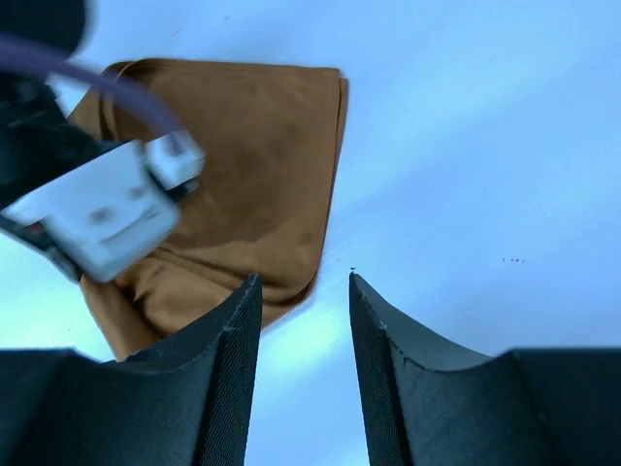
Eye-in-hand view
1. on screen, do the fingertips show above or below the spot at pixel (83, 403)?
In the image, the fingertips are above the spot at pixel (83, 403).
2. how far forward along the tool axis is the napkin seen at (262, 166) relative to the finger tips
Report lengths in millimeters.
I'd say 147 mm.
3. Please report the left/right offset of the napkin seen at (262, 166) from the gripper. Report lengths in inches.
I'd say 1.3 in left.
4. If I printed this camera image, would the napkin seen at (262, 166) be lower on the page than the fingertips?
No.
